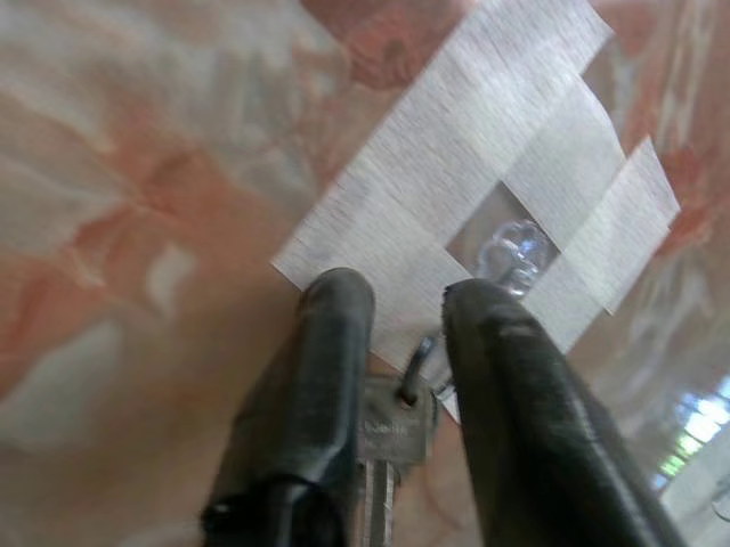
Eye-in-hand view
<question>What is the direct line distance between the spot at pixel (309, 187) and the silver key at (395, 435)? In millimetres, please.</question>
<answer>Roughly 61 mm</answer>
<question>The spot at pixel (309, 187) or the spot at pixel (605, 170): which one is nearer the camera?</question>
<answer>The spot at pixel (309, 187)</answer>
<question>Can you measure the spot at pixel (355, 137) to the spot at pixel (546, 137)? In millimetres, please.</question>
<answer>Roughly 55 mm</answer>
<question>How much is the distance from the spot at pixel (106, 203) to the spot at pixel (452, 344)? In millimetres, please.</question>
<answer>Roughly 75 mm</answer>
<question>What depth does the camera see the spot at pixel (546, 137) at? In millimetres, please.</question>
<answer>Roughly 124 mm</answer>
